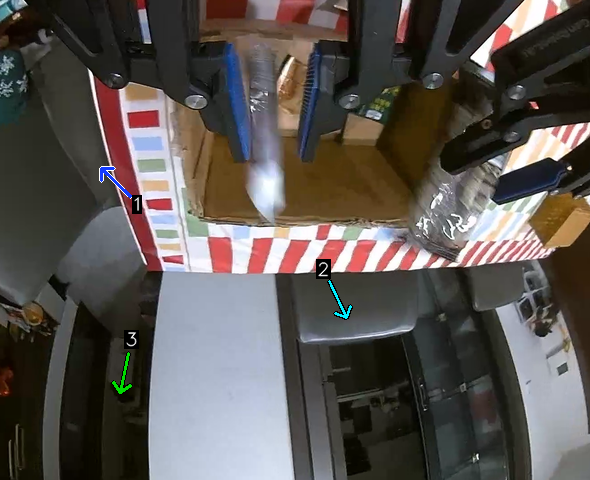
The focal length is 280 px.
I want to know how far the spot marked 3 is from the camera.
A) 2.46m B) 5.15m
A)
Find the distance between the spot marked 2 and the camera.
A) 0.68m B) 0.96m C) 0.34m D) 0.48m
A)
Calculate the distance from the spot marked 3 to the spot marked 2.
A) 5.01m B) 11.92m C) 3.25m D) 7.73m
C)
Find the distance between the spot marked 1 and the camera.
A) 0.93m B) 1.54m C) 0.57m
C)
